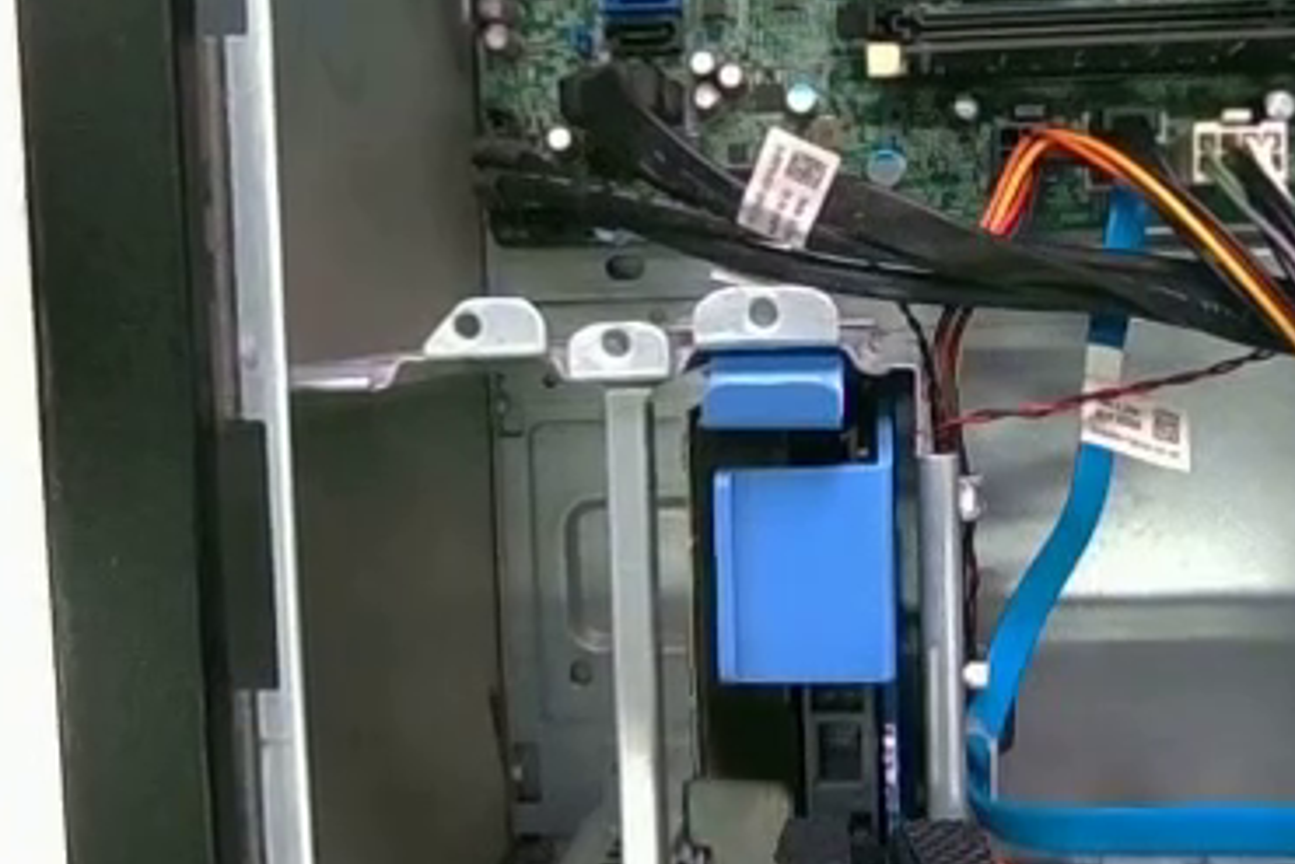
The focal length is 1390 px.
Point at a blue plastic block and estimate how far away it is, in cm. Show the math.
Location: (789, 386)
Edge pixels: (705, 390), (841, 390)
Apparent size = 841 - 705 = 136 px
True size: about 1.6 cm
Distance from the camera = focal length * true size / apparent size = 1390 * 1.6 / 136 = 16.4 cm
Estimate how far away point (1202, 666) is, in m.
0.324
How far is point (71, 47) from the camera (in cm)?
15.5
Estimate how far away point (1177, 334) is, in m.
0.269
